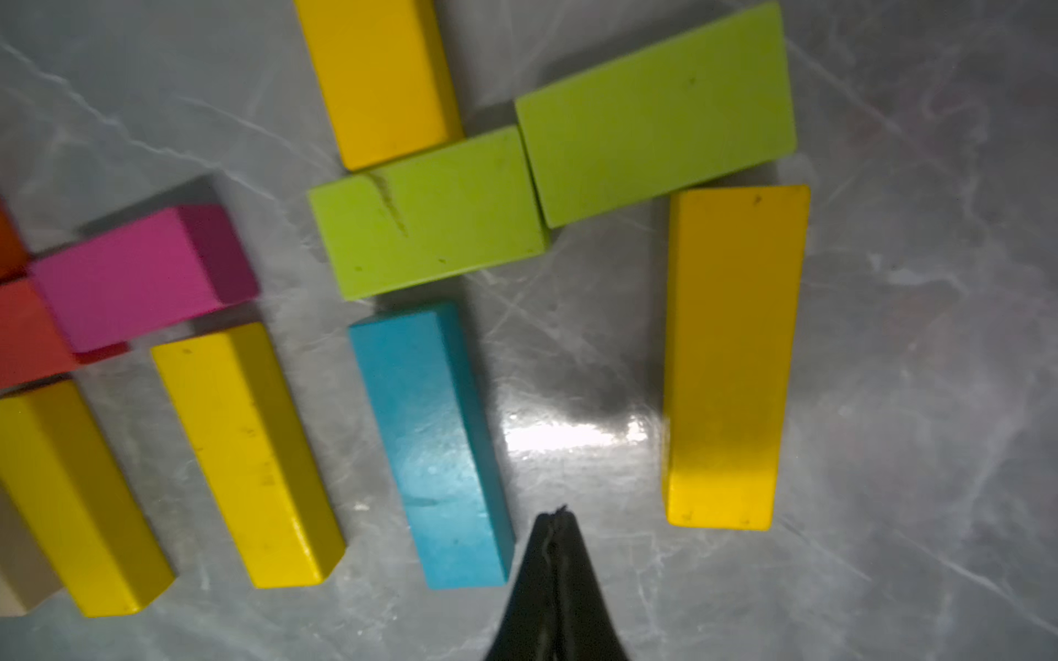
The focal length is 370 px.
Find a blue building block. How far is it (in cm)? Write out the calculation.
Pixel: (428, 440)
Edges: (401, 312), (480, 587)
Size in the image = sqrt((480 - 401)**2 + (587 - 312)**2) = 286 px
Real size ~ 9.0 cm
Distance from the camera = focal length * real size / size in the image = 370 * 9.0 / 286 = 11.6 cm
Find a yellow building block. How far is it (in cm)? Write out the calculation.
Pixel: (733, 355)
Edges: (725, 528), (740, 187)
Size in the image = sqrt((740 - 725)**2 + (528 - 187)**2) = 341 px
Real size ~ 8.8 cm
Distance from the camera = focal length * real size / size in the image = 370 * 8.8 / 341 = 9.5 cm
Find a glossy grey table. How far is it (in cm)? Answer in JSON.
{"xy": [916, 401], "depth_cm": 10.8}
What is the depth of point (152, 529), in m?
0.157
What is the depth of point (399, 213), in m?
0.098
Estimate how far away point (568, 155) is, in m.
0.091
